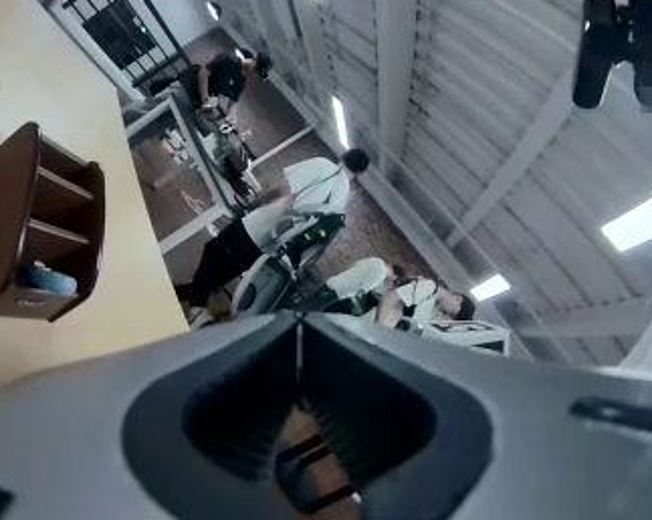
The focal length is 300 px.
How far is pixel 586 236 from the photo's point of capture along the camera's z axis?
2.333 m

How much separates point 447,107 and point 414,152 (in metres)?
1.294

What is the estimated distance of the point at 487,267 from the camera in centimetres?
416.9

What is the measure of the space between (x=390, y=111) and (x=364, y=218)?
1.928 meters

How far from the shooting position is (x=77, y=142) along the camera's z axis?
45.9 centimetres

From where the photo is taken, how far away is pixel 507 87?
194.8 centimetres

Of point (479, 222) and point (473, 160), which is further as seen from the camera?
point (479, 222)

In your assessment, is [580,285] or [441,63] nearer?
[441,63]

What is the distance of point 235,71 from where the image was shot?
2020mm

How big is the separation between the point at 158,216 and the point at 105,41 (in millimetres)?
3890

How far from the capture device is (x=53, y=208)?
24.5cm

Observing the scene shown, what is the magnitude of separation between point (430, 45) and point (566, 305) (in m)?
3.322

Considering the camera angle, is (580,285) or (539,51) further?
(580,285)

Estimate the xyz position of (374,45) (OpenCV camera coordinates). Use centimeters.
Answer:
(61.2, -243.3, 290.0)

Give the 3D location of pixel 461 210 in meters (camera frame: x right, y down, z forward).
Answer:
(1.876, -0.610, 4.043)

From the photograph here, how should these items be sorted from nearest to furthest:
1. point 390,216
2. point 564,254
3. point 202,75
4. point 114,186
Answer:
point 114,186
point 202,75
point 564,254
point 390,216

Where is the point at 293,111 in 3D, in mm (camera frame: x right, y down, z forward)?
(-509, -2342, 4419)

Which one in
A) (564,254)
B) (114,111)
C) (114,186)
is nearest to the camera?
(114,186)

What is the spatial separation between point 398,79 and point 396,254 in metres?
2.737

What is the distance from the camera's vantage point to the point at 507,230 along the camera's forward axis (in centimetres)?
340.8

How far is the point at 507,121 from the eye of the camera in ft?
7.353

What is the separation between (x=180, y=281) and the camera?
7.169 ft

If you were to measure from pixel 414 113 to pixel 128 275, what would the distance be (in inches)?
146.07
